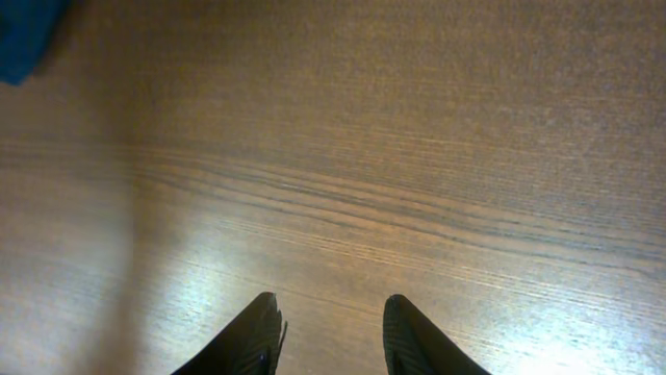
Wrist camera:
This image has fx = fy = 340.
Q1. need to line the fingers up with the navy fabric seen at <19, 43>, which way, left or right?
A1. left

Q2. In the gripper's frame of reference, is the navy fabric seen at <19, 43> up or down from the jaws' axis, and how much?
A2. 6.2 cm up

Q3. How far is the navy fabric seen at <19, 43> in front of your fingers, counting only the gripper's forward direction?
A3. approx. 28.2 cm

